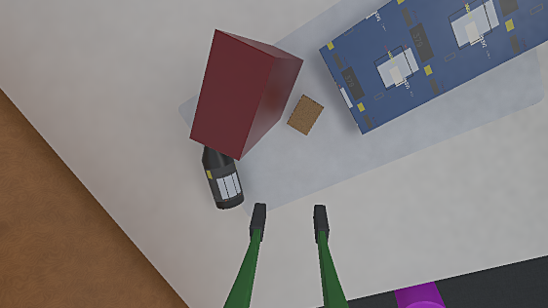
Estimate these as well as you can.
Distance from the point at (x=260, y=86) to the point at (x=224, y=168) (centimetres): 23.4
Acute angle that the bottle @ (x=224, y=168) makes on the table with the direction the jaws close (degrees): 79
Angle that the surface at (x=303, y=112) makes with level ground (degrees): 0
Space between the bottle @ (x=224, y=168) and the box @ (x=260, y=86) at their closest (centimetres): 6.6
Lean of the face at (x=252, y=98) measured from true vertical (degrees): 90
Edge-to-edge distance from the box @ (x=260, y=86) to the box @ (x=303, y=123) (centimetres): 1.2
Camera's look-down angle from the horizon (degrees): 67
